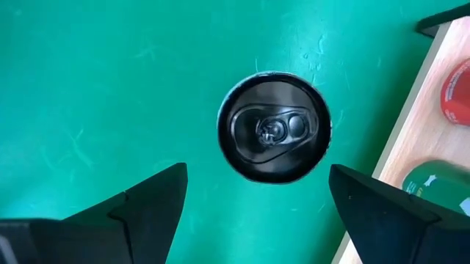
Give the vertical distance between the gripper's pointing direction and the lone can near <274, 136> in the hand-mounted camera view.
up 13 mm
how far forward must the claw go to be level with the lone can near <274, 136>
13 mm
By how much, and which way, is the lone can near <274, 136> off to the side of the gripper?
right 7 mm
